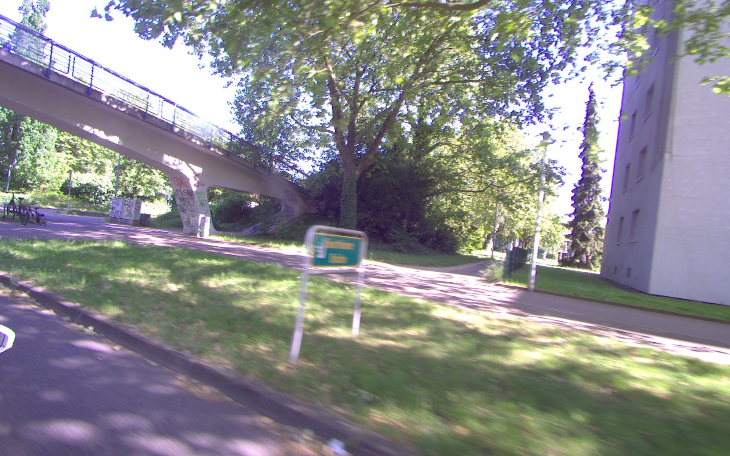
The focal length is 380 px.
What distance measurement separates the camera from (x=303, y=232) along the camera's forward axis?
21511 millimetres

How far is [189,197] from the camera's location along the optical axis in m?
19.5

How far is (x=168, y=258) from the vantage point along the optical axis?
8.96m

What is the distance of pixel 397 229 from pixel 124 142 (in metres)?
15.4

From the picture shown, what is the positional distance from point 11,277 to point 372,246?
15988 mm

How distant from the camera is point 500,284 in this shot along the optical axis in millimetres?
11612

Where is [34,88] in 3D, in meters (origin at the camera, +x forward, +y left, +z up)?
(13.05, 11.54, 5.01)

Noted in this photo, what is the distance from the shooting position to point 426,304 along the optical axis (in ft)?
24.0

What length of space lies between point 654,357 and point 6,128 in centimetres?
5720

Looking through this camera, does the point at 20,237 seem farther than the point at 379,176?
No

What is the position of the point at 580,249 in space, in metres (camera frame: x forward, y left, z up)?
(30.48, -17.34, -0.91)

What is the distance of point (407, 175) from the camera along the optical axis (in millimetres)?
26307

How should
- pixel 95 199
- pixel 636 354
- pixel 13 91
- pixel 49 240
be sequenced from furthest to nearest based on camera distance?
1. pixel 95 199
2. pixel 13 91
3. pixel 49 240
4. pixel 636 354

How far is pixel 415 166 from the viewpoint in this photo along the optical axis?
26.3m

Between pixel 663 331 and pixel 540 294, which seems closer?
pixel 663 331

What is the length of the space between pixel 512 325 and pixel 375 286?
11.5ft

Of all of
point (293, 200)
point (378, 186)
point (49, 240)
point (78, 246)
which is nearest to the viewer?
point (78, 246)

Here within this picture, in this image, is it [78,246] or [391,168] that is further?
[391,168]

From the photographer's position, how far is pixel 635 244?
1657cm

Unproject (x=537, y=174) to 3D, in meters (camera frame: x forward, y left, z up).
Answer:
(24.91, -11.32, 4.07)

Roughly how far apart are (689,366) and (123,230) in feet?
67.4

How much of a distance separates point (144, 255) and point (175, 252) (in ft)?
3.80

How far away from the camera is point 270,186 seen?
24563mm
